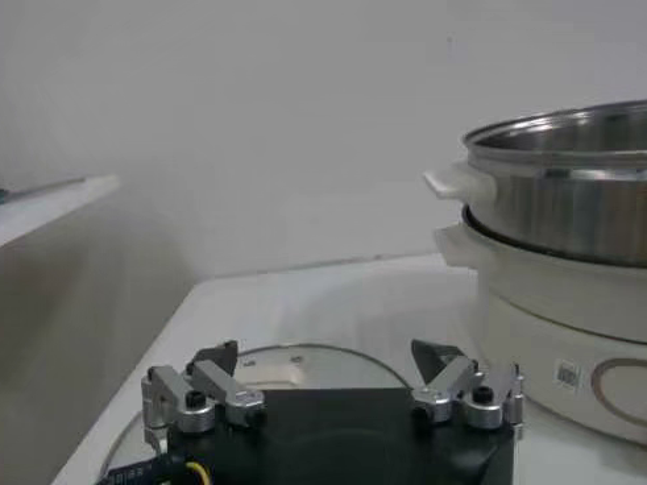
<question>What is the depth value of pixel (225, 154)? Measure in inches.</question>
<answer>Roughly 27.1 inches</answer>
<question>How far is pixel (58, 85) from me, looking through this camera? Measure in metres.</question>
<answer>Roughly 0.657 metres</answer>
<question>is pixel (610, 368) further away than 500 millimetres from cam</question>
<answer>No</answer>
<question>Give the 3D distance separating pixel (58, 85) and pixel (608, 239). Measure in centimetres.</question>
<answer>Roughly 74.7 centimetres</answer>
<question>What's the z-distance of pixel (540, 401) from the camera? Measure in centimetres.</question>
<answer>Roughly 35.3 centimetres</answer>
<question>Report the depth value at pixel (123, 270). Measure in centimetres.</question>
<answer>Roughly 75.6 centimetres</answer>
